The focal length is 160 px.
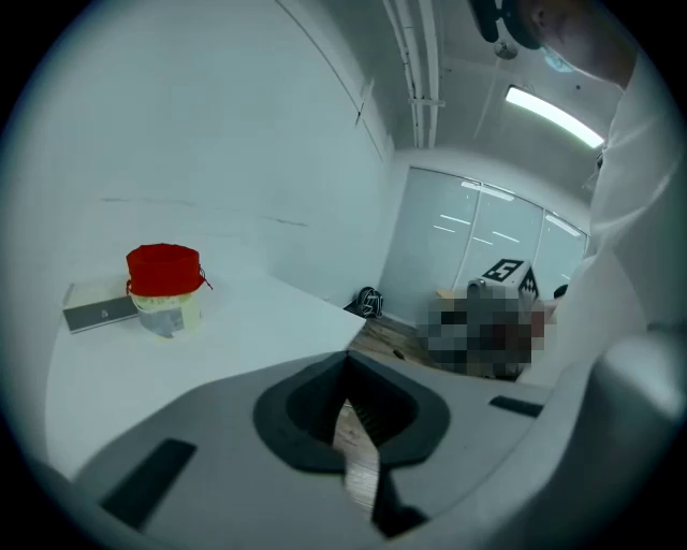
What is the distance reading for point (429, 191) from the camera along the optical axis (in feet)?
6.606

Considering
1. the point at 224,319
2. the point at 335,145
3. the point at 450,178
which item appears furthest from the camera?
the point at 450,178

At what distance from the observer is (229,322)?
394mm

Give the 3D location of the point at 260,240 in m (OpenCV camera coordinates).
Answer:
(-0.412, -0.164, 0.738)

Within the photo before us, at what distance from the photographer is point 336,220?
131.1cm

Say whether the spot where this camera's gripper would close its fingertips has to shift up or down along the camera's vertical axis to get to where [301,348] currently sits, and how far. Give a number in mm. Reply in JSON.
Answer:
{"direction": "down", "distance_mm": 144}

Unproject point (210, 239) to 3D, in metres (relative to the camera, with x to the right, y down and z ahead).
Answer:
(-0.518, -0.134, 0.519)

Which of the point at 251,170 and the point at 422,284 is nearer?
the point at 251,170

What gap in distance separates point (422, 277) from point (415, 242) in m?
0.521

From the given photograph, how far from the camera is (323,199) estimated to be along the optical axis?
1066mm

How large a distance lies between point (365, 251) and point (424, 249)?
85.7 cm

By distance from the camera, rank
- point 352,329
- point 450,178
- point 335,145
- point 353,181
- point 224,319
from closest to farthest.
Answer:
point 224,319 → point 352,329 → point 335,145 → point 353,181 → point 450,178

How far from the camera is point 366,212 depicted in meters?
1.781

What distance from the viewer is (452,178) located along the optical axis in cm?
184.7

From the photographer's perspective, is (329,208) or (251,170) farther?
(329,208)

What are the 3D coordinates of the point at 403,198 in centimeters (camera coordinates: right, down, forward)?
(87.5, -111.2, 218.7)

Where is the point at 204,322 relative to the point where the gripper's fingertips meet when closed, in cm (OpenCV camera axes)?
(-39.3, 8.4, 24.5)

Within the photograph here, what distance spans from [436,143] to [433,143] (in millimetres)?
157

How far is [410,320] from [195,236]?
258.7cm

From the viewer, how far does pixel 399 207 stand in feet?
7.258

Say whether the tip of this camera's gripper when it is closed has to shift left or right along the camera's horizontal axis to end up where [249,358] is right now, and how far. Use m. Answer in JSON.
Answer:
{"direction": "left", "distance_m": 0.220}

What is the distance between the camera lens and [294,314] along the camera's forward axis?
54.2 centimetres

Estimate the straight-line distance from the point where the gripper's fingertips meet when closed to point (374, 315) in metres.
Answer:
2.254

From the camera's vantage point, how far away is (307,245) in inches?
42.85

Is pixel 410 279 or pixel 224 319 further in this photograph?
pixel 410 279

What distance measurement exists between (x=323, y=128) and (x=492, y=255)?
2.434 metres

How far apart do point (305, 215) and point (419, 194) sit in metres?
1.902
